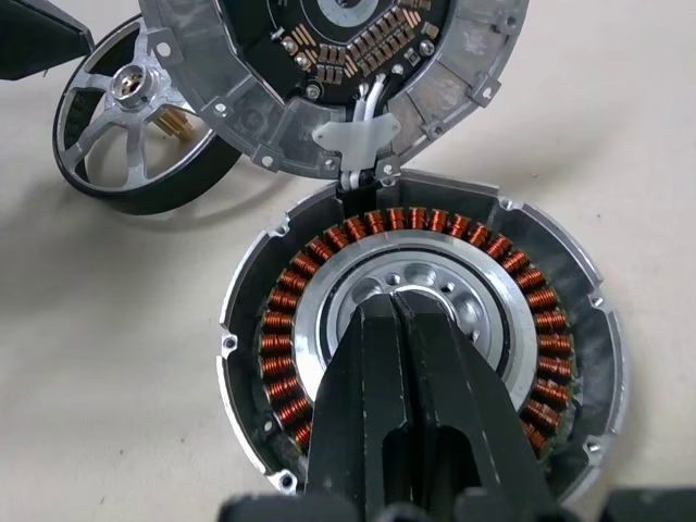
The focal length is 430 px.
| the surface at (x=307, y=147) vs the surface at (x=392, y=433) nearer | the surface at (x=392, y=433) |
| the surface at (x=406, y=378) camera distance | 6.9 centimeters |
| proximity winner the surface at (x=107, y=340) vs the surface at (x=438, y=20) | the surface at (x=438, y=20) |
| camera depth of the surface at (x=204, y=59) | 10.0 centimeters |
